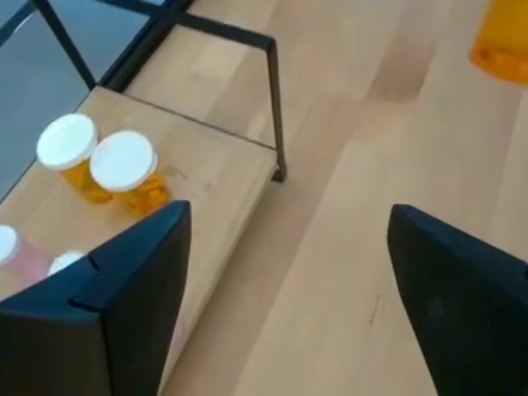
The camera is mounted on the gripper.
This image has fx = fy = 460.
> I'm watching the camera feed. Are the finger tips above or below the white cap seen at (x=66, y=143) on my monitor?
In the image, the finger tips are below the white cap seen at (x=66, y=143).
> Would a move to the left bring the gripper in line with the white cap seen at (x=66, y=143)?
yep
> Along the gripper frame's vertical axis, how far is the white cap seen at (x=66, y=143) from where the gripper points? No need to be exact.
It's 0.05 meters down in the gripper's frame.
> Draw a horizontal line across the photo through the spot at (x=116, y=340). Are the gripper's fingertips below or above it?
The gripper's fingertips appear above the spot at (x=116, y=340) in the photo.
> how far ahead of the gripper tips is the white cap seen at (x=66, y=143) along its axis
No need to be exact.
The white cap seen at (x=66, y=143): 0.21 meters.
